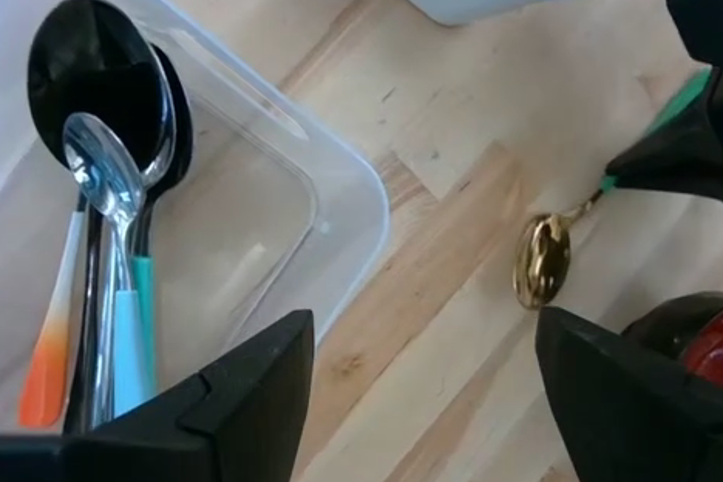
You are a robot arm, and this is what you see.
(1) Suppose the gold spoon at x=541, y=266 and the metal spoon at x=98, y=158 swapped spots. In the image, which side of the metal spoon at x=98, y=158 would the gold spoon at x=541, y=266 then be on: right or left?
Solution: left
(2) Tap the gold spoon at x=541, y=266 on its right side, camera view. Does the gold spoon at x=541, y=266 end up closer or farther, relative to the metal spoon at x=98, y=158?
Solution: closer
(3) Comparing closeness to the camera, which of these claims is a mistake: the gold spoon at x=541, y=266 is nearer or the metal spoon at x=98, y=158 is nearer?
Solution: the gold spoon is nearer
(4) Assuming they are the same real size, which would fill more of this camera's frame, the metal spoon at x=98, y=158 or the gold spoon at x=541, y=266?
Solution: the metal spoon
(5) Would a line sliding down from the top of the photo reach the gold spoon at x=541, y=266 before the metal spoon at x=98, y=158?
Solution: no
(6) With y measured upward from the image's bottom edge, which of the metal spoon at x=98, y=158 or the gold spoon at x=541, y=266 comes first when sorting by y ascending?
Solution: the gold spoon
